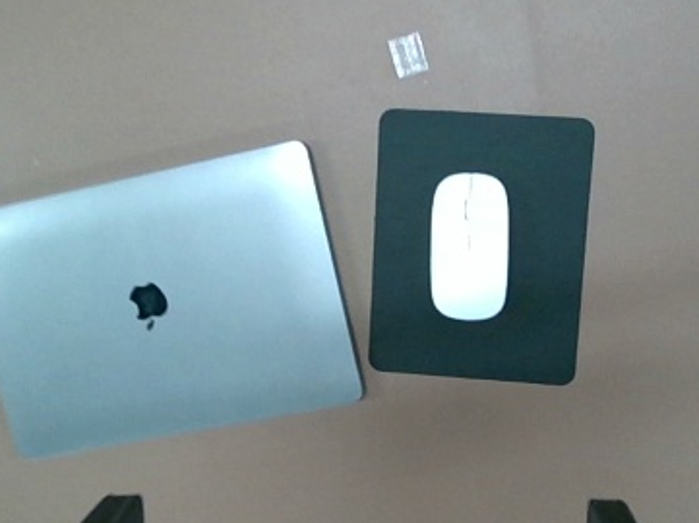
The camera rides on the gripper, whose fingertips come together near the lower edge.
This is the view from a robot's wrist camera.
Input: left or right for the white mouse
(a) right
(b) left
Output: (a)
